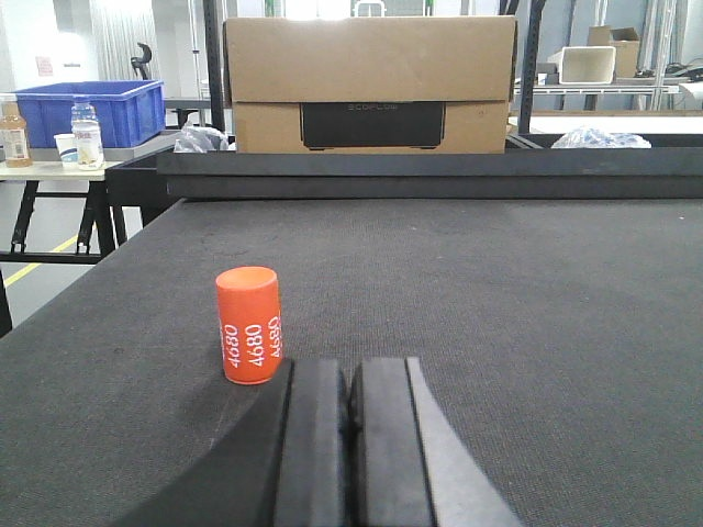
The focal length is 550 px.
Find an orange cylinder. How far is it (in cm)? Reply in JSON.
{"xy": [247, 290], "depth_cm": 38.8}
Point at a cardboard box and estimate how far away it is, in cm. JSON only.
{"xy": [409, 85], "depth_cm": 89.1}
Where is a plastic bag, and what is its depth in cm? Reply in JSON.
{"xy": [582, 137], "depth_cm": 165.7}
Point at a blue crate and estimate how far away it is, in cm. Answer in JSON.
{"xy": [130, 109], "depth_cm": 154.0}
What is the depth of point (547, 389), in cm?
40.3
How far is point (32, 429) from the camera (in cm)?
37.5
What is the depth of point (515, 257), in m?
0.66
